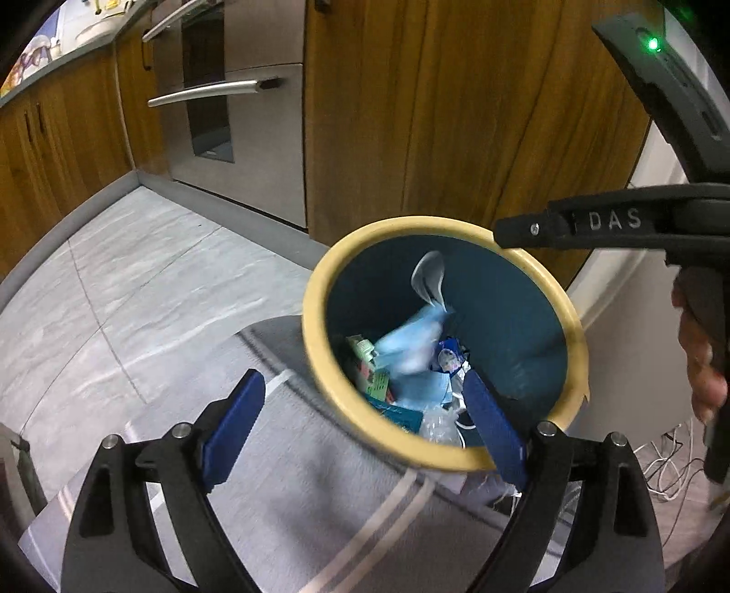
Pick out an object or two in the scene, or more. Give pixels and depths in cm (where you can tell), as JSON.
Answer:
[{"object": "blue face mask", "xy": [411, 340]}, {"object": "steel oven", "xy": [215, 91], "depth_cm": 33.0}, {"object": "grey striped mat", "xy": [320, 502], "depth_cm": 14.1}]

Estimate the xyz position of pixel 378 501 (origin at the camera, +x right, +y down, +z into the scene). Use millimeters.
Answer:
(10, 126, 143)

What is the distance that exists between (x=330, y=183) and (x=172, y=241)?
1.806ft

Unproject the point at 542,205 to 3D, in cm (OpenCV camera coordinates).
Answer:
(20.7, -10.8, 26.1)

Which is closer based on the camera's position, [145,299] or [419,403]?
[419,403]

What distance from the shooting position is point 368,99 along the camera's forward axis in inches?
11.37

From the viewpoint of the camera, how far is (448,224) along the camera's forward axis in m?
0.293

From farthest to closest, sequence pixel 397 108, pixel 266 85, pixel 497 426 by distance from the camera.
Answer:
1. pixel 266 85
2. pixel 397 108
3. pixel 497 426

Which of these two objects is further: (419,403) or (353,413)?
(419,403)

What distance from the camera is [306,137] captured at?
1.227 ft

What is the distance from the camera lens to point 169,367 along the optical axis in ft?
1.375

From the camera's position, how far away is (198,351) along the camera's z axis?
450 millimetres

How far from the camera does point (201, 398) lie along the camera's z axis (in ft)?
0.579

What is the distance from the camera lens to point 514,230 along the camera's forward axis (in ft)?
0.439

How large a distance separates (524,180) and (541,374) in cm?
21.1

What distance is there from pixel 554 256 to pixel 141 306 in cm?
78.1

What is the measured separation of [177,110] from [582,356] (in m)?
0.892

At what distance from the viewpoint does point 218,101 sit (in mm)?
400
